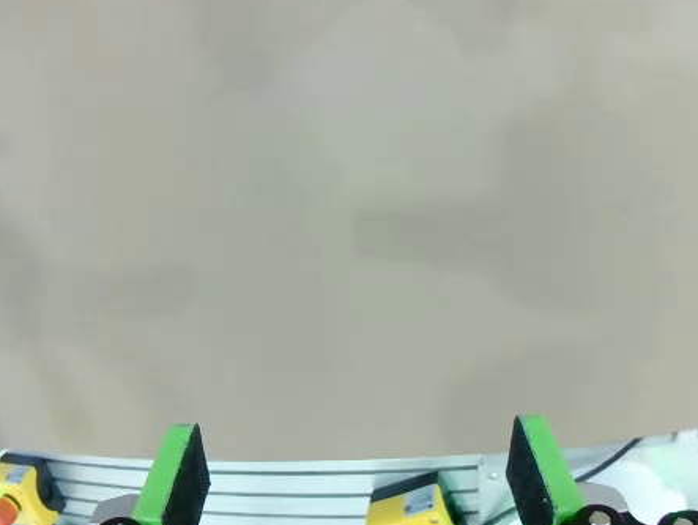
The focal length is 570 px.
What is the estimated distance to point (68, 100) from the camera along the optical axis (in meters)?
0.303

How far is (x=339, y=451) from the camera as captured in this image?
0.360 metres

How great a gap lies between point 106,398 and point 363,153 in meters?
0.250

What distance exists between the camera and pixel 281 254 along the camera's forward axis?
12.47 inches

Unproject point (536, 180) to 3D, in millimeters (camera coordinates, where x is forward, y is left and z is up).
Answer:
(281, -96, 42)

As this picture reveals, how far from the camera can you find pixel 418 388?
13.15 inches

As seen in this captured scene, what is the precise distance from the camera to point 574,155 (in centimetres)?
27.4

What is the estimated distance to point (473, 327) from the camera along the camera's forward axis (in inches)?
12.41

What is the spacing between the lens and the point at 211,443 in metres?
0.375

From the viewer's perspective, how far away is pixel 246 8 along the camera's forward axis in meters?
0.272

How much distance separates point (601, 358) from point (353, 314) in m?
0.147

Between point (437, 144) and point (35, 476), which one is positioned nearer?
point (437, 144)

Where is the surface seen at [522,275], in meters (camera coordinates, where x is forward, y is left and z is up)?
(0.300, -0.093, -0.007)

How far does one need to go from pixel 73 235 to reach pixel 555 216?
286 mm

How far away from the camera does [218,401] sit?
360 millimetres

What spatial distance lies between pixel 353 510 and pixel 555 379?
322 millimetres

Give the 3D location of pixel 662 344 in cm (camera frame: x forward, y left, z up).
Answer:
(30.1, -18.4, -4.8)

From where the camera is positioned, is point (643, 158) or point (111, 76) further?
point (111, 76)

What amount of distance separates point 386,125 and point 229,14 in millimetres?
100

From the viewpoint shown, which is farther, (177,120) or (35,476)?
(35,476)

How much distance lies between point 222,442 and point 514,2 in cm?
32.3

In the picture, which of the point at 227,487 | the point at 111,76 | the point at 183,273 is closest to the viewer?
the point at 111,76

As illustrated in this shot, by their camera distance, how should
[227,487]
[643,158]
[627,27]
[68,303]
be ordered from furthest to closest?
1. [227,487]
2. [68,303]
3. [643,158]
4. [627,27]
